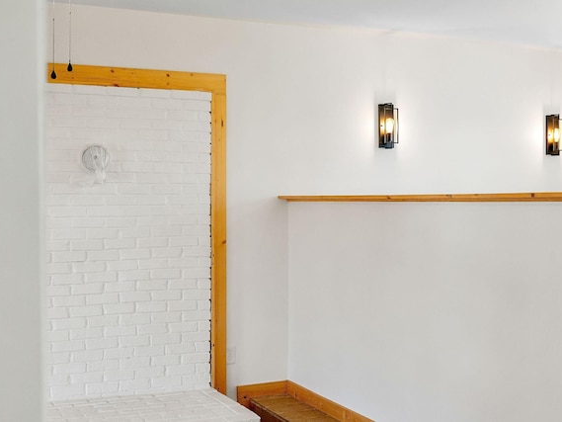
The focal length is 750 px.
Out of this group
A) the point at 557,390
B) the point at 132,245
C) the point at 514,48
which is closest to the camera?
the point at 557,390

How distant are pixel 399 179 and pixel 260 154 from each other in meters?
1.08

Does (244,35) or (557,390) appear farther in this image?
(244,35)

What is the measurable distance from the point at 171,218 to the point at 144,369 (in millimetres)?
946

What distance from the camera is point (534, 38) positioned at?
545 cm

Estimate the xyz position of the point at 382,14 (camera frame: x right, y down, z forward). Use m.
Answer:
(0.64, -1.25, 4.74)

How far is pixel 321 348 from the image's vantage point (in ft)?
15.0

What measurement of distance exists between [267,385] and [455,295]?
2.06 meters

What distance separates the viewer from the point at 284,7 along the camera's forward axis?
4.53 m

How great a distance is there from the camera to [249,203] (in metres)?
4.94

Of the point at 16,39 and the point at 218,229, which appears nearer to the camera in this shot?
the point at 16,39

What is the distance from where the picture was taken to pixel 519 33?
5.30 meters

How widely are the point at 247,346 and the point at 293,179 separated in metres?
1.16

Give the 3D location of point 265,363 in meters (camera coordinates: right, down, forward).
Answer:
(-0.11, 1.02, 5.01)

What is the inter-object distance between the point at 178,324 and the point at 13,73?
11.8ft

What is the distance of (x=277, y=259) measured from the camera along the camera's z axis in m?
5.04

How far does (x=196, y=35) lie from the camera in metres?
4.75

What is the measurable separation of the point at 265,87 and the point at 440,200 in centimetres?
195

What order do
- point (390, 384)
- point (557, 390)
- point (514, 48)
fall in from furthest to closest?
point (514, 48)
point (390, 384)
point (557, 390)

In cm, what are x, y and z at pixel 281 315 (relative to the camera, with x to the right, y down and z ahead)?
(1, 71, 505)

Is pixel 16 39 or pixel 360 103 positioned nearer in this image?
pixel 16 39

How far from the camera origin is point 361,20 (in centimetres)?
491

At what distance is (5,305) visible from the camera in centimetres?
128
